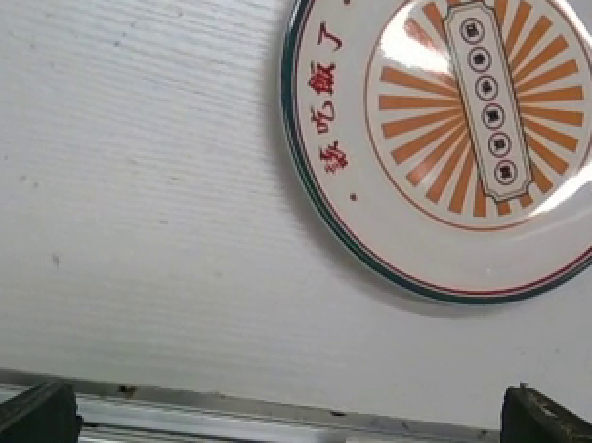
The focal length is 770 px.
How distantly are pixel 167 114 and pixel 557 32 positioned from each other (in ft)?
0.592

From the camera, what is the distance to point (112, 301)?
1.023 feet

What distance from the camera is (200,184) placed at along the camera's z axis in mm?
321

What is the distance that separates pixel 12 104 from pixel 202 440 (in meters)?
0.155

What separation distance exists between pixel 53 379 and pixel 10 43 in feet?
0.433

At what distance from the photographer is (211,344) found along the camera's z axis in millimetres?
321

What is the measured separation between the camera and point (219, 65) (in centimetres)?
32.4

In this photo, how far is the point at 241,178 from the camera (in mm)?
325

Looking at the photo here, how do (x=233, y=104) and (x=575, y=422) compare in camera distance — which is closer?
(x=575, y=422)

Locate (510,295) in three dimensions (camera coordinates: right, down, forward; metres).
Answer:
(0.095, 0.033, 0.336)

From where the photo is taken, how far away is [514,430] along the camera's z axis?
0.440 feet

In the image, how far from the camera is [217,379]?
321mm

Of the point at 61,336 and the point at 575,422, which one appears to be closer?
the point at 575,422

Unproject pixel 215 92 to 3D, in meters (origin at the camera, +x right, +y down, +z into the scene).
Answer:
(-0.033, -0.052, 0.324)

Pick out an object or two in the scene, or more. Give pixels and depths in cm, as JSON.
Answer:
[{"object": "metal rail", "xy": [190, 438], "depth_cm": 31.9}]

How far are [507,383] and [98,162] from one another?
0.207m

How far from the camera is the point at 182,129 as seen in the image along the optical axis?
1.051 feet

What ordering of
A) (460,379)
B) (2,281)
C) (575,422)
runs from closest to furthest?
(575,422), (2,281), (460,379)
